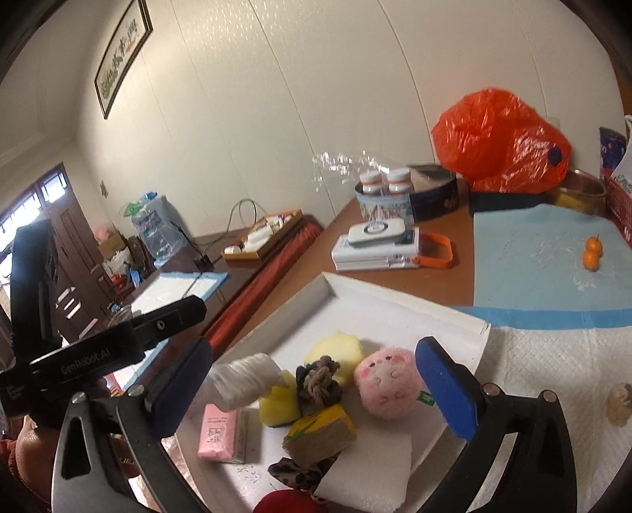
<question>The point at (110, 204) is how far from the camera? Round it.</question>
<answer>84 in</answer>
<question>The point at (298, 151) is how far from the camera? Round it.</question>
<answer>31 in</answer>
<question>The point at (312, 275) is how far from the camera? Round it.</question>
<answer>18 in</answer>
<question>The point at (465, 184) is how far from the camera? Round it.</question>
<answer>17 in</answer>
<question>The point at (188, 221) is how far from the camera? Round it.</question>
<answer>56 in</answer>
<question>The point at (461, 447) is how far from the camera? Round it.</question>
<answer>5 in</answer>
